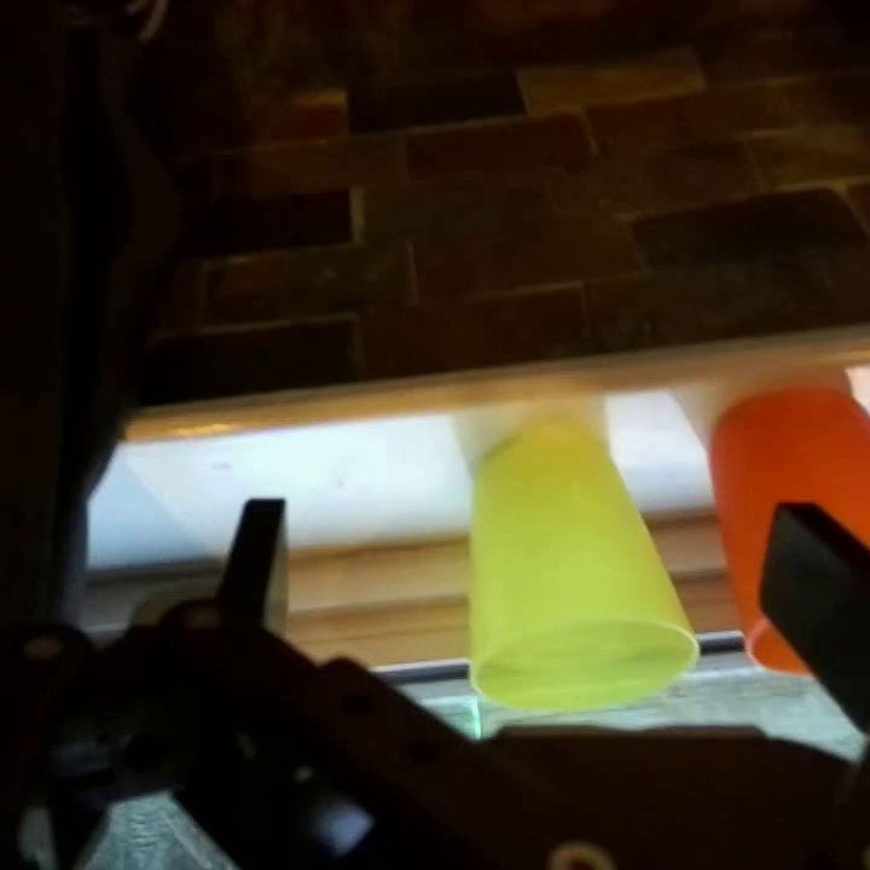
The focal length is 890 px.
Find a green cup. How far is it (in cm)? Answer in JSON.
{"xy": [608, 662], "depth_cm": 32.2}
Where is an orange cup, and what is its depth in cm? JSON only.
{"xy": [801, 448], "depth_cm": 30.4}
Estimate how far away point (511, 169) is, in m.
0.45
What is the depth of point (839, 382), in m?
0.33
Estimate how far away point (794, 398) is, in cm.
32.2
